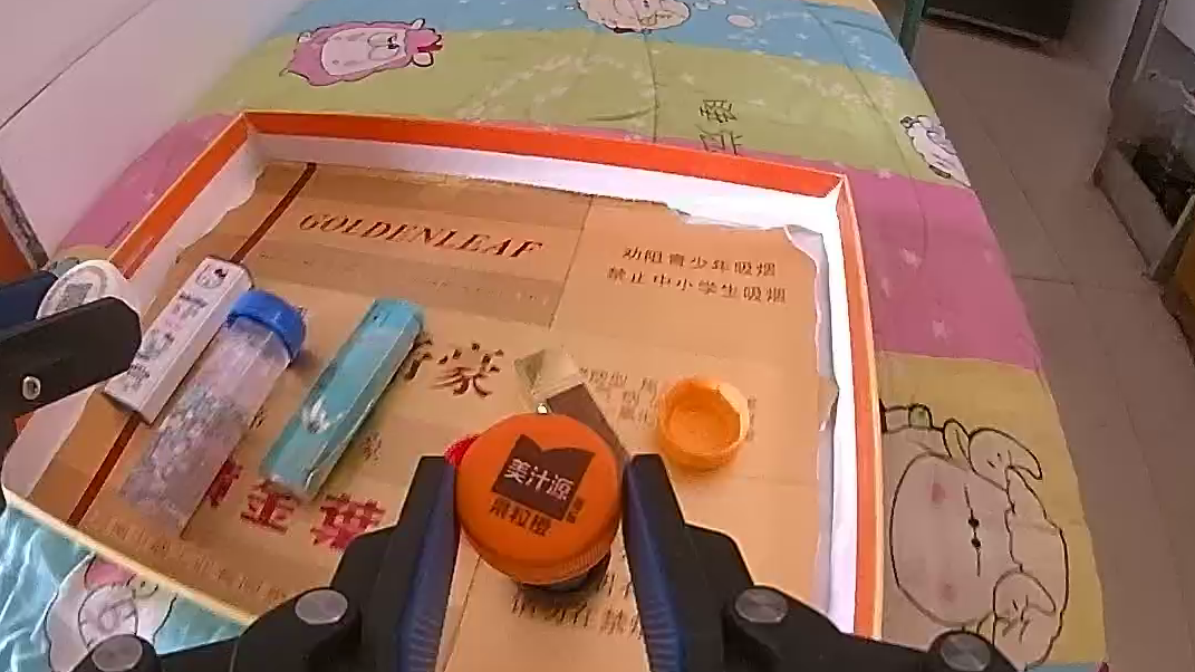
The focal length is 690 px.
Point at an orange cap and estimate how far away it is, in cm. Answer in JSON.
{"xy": [536, 483], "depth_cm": 11.6}
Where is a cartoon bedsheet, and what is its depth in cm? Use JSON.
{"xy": [715, 50], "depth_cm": 43.5}
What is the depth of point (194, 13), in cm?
41.6
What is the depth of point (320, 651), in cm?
7.1
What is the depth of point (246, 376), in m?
0.222
